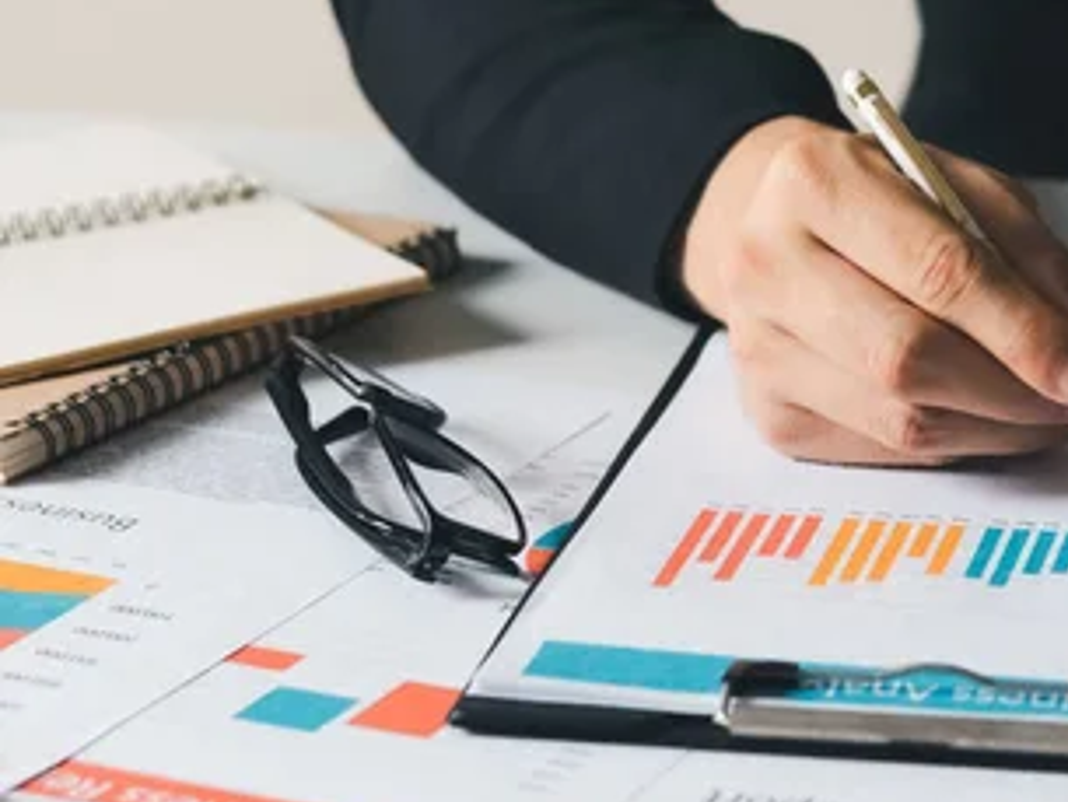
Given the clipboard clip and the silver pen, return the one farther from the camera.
The silver pen.
